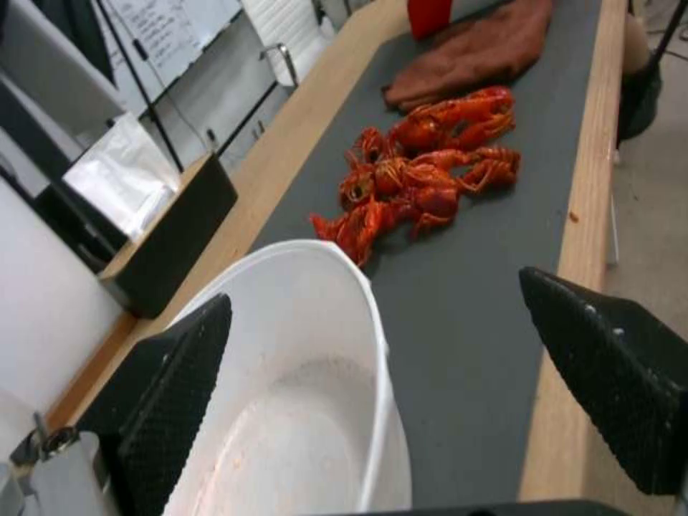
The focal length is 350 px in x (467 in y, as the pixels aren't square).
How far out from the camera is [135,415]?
0.254ft

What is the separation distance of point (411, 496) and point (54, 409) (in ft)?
1.813

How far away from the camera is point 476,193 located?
0.346 meters

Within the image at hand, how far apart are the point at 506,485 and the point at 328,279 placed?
6.18 inches

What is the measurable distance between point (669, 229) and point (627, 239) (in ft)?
0.353

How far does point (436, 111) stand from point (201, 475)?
0.369 metres

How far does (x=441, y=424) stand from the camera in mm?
239

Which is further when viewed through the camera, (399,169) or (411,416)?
(399,169)

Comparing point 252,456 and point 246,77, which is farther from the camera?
point 246,77

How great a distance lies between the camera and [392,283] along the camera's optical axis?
33.6cm

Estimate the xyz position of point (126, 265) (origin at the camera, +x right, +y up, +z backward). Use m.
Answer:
(-0.343, -0.007, -0.551)

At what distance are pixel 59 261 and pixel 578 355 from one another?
2.215 ft

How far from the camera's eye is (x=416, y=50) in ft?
2.156

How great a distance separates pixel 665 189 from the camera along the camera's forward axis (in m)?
1.190

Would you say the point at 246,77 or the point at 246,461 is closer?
the point at 246,461

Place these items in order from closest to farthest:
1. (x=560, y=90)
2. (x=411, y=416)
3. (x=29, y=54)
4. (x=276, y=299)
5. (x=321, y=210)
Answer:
1. (x=411, y=416)
2. (x=276, y=299)
3. (x=560, y=90)
4. (x=321, y=210)
5. (x=29, y=54)

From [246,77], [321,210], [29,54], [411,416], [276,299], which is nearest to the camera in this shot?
[411,416]

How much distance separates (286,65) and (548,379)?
7.001 ft

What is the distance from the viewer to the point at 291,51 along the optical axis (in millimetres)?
2193

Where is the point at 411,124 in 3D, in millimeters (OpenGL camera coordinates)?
(83, 122, -421)

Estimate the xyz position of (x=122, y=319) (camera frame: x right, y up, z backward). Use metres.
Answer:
(-0.387, -0.079, -0.612)

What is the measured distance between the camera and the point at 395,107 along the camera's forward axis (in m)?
0.558

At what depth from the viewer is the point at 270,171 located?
26.37 inches
